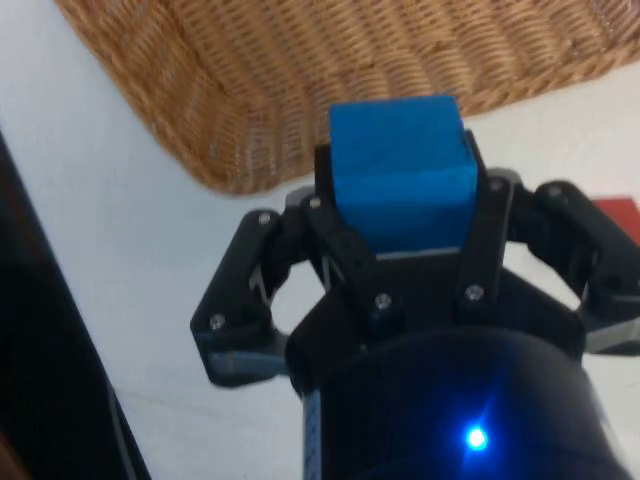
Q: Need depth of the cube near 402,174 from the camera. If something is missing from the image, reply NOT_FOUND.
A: About 176 mm.
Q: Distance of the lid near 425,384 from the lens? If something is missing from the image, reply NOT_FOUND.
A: NOT_FOUND
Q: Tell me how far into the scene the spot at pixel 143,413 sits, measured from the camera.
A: About 690 mm.
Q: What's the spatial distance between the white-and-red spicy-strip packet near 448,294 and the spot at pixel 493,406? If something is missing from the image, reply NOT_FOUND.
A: NOT_FOUND
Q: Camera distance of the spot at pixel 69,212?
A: About 499 mm.
